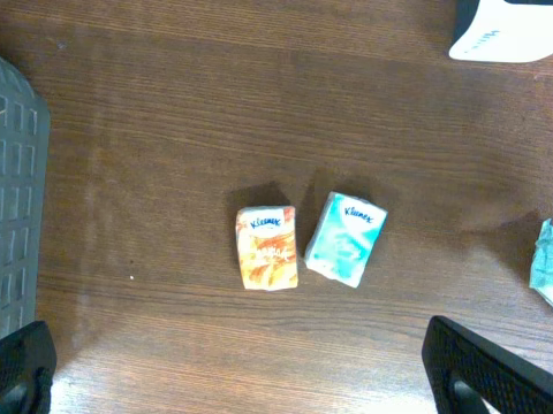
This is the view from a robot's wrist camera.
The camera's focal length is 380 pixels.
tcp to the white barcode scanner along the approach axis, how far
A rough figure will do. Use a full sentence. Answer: Counting only the direction the gripper points, the white barcode scanner is ahead of the jaw tips by 265 mm.
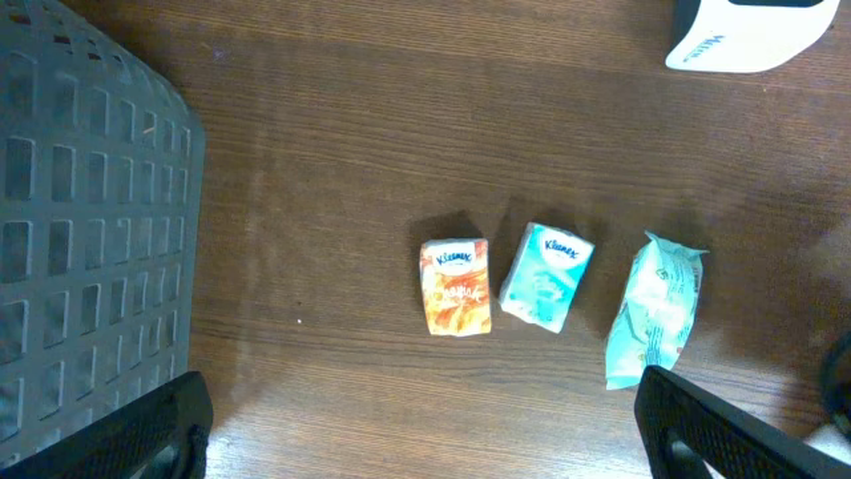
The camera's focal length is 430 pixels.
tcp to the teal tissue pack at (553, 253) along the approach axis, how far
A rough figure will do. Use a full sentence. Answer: Counting only the direction the gripper points, the teal tissue pack at (553, 253) is ahead of the jaw tips by 229 mm.
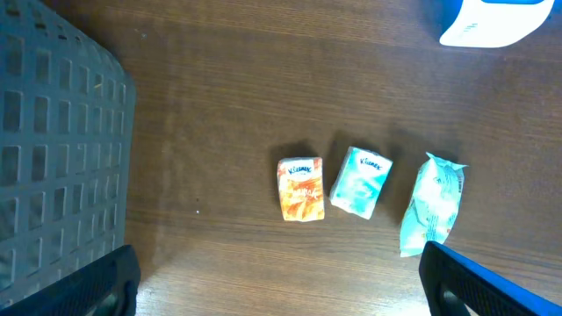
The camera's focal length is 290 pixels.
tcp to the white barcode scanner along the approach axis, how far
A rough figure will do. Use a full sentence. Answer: Counting only the direction the gripper points, the white barcode scanner is ahead of the jaw tips by 266 mm.
